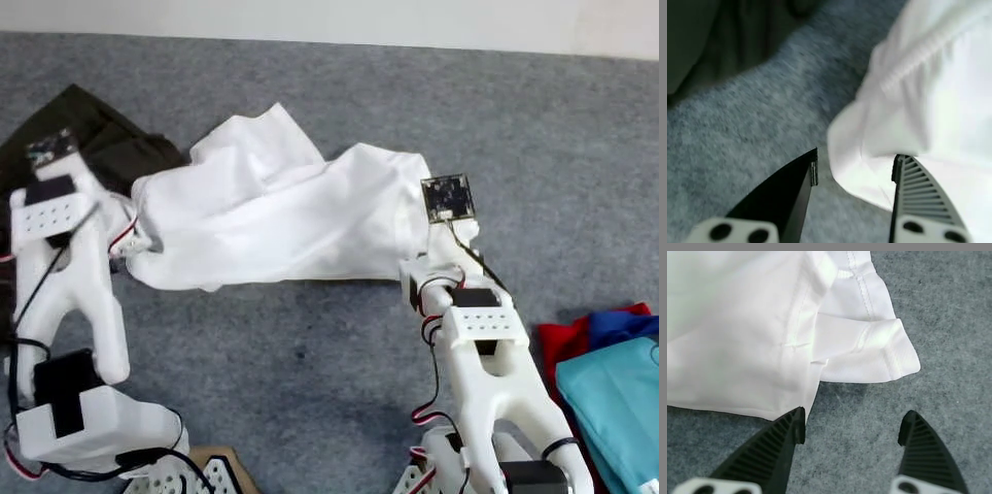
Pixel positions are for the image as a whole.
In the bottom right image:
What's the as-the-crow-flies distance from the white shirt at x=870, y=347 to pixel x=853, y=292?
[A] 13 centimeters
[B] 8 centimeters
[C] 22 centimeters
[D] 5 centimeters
D
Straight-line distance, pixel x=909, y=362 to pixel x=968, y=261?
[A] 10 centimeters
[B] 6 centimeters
A
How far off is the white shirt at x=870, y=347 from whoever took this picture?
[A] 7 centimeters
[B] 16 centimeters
B
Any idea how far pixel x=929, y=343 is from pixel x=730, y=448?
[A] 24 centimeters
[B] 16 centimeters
B
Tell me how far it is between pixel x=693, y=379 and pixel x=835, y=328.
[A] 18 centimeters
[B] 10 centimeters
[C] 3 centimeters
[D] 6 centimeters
B
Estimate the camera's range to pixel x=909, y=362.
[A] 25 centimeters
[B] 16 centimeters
B
